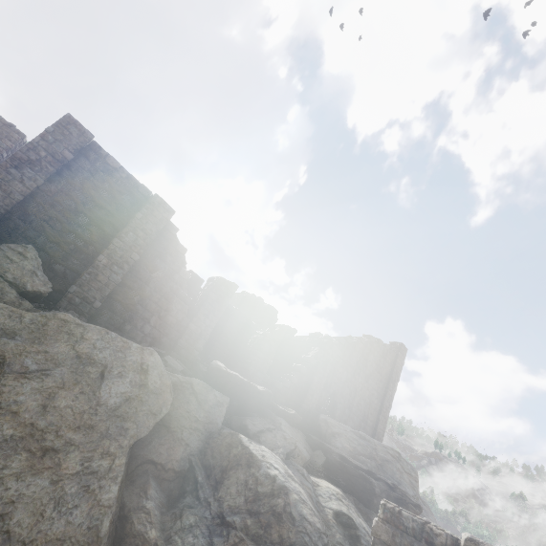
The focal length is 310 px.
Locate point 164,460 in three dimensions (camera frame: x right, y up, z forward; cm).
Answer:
(-323, -558, 907)

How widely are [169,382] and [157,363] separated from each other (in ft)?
2.45

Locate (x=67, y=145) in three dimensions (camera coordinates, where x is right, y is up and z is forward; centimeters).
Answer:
(-874, 539, 1261)

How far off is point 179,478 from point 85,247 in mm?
9813

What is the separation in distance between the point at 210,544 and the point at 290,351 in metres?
17.8

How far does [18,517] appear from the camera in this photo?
241 inches

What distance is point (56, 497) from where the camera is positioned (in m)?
6.62

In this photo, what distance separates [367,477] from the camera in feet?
49.4

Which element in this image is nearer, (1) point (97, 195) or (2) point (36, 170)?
(2) point (36, 170)

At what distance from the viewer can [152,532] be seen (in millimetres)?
7309

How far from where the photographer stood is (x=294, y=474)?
10.6 meters

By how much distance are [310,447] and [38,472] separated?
44.8 feet

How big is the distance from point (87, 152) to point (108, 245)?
4.24 meters

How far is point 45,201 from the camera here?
40.0 ft

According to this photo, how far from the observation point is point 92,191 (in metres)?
13.3

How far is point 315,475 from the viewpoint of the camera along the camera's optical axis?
14148 millimetres

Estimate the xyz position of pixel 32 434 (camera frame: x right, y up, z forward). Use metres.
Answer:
(-5.65, -3.80, 7.05)

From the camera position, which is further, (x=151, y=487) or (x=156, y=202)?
(x=156, y=202)

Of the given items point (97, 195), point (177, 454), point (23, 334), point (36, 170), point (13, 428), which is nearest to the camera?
point (13, 428)

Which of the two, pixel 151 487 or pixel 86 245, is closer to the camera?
pixel 151 487

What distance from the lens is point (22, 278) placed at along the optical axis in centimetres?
957

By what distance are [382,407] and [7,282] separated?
1075 inches

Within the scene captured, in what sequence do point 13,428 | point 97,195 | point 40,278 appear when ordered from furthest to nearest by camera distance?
1. point 97,195
2. point 40,278
3. point 13,428
